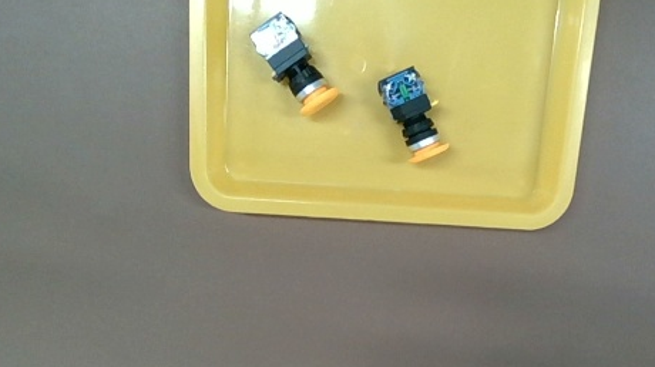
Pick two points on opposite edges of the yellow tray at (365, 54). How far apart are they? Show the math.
Actual span ≈ 33.7 cm
Edges: (191, 44), (589, 67)
Span in the image = √((589 - 191)² + (67 - 44)²) = 399 px
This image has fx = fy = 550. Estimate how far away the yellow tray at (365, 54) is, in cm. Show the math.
Depth = focal length × actual span / span in the image = 550 × 33.7 / 399 = 46.5 cm
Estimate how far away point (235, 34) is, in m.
0.476
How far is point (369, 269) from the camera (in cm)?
52.0
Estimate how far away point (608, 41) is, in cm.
48.3
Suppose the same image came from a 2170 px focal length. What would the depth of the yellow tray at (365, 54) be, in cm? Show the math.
Depth = focal length × actual span / span in the image = 2170 × 33.7 / 399 = 183.3 cm
